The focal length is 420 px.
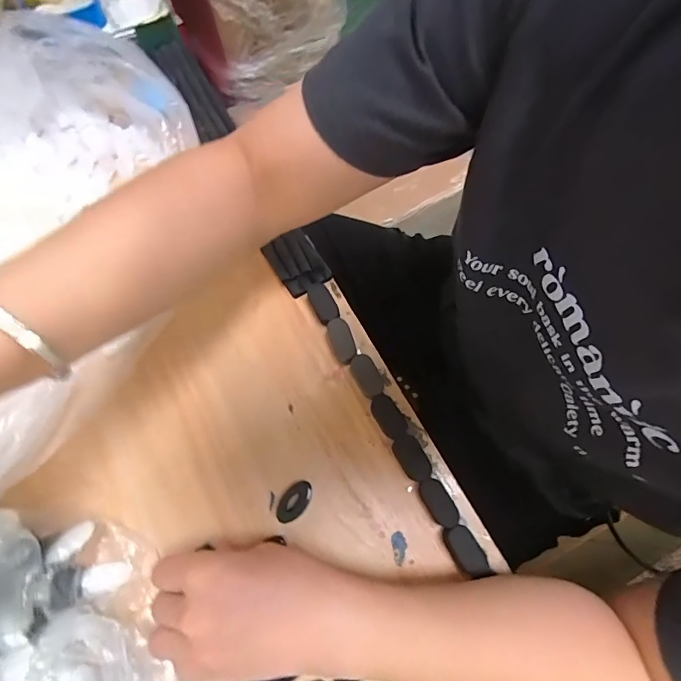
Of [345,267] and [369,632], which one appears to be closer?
[369,632]

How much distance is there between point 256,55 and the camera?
3.846 feet

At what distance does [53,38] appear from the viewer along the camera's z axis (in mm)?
372

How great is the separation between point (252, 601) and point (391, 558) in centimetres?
13.2

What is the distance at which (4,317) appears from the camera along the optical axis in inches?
6.24

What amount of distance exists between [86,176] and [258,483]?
370mm

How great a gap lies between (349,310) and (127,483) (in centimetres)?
23.4

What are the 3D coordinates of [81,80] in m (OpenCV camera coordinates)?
(-0.248, -0.250, 0.400)

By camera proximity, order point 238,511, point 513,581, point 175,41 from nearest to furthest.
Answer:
1. point 513,581
2. point 238,511
3. point 175,41

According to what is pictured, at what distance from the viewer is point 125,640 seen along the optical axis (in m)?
0.257

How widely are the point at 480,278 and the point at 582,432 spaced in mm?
125

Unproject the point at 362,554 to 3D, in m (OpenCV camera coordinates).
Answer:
(0.017, 0.164, 0.319)

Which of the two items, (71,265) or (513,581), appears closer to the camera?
(71,265)

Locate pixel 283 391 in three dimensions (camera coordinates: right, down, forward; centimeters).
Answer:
(-4.9, 4.4, 36.0)

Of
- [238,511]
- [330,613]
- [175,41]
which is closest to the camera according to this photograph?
[330,613]

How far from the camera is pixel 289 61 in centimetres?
125.9

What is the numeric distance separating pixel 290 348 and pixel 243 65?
1129mm

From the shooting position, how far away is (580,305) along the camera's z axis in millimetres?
234

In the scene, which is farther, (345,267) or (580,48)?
(345,267)

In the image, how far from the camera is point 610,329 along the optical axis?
0.214 m

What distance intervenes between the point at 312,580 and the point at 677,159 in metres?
0.262

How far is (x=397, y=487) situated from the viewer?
33.3 centimetres

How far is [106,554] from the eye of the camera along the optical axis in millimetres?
313
